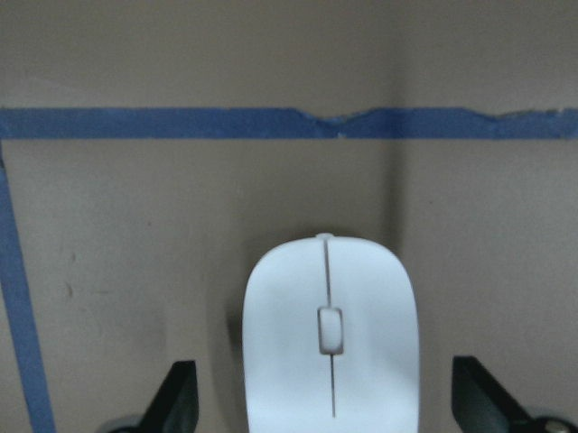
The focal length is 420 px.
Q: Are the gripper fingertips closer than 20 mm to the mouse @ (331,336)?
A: no
